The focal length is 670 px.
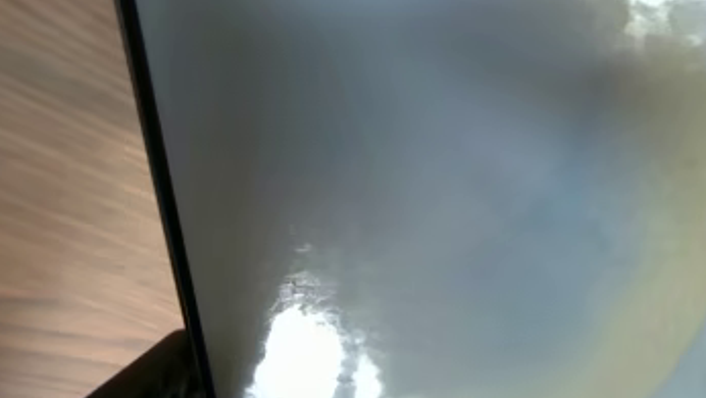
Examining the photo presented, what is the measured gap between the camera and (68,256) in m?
0.232

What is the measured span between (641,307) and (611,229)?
1.3 centimetres

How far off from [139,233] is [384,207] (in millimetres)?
160

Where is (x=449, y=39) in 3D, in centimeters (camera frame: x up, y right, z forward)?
(1.6, 1.0, 6.6)

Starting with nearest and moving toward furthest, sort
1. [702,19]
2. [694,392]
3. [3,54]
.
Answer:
[702,19], [694,392], [3,54]

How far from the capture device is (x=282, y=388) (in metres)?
0.096

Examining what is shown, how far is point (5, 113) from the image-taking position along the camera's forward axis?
0.195m

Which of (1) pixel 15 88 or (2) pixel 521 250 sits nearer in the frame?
(2) pixel 521 250

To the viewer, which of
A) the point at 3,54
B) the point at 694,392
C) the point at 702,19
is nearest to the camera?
the point at 702,19

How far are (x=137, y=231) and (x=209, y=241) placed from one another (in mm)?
147

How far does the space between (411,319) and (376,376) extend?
1.1 centimetres

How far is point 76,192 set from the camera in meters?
0.213

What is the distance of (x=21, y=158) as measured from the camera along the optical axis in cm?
20.6

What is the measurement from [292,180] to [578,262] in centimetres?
3.6

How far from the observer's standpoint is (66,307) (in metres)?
0.249

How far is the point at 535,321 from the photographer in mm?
85

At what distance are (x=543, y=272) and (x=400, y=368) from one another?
24mm

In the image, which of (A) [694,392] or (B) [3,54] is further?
(B) [3,54]

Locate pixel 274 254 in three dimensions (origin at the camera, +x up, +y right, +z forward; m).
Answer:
(-0.006, -0.009, 0.083)

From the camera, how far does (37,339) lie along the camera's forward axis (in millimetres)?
262

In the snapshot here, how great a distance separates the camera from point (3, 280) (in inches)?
9.52

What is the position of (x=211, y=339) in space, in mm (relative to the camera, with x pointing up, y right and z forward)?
(-18, -18, 92)
